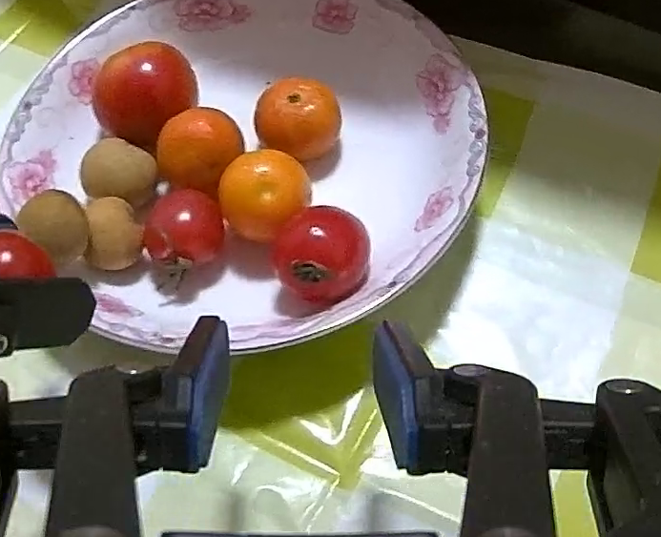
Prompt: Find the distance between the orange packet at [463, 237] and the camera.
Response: I'd need a view that shows the orange packet, and this one doesn't.

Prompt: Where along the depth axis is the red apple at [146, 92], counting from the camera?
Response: I'd estimate 25.5 cm.

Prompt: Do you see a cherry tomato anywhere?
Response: Yes

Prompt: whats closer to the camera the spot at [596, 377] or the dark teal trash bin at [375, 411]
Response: I can't see the dark teal trash bin here.

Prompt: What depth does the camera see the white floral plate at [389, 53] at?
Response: It's about 28.3 cm away.

